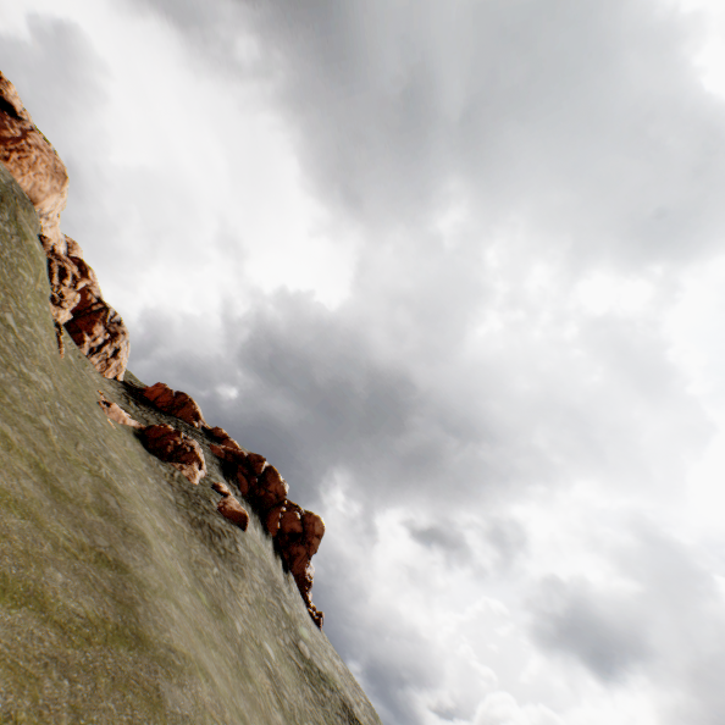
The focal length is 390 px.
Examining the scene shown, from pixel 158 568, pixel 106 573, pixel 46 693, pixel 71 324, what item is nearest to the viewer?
pixel 46 693

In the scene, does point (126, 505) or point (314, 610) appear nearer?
point (126, 505)

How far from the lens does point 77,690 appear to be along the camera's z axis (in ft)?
23.0

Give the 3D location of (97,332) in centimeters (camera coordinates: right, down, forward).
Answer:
(-2553, -278, 3688)

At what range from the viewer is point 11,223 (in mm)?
24490

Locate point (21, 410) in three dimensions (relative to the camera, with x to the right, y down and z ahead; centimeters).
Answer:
(-1286, 184, 1435)

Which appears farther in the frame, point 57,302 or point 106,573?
point 57,302

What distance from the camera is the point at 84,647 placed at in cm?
801

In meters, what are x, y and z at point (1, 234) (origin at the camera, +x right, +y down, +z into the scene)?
(-21.05, -7.36, 22.45)

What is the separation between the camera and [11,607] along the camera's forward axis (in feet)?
23.9

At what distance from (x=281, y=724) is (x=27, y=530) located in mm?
14296

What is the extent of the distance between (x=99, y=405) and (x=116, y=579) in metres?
20.6

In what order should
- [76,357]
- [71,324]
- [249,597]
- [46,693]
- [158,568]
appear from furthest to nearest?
[71,324]
[76,357]
[249,597]
[158,568]
[46,693]

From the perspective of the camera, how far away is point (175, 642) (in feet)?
35.8

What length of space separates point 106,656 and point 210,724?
10.8 feet

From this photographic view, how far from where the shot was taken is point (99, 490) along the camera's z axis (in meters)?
15.5

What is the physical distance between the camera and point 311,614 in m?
43.7

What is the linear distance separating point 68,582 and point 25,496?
122 inches

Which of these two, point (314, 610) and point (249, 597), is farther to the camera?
point (314, 610)

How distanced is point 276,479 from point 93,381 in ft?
65.6

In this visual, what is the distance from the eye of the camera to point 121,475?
64.1 feet

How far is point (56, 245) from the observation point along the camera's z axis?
38833 mm

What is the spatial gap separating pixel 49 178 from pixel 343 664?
2210 inches
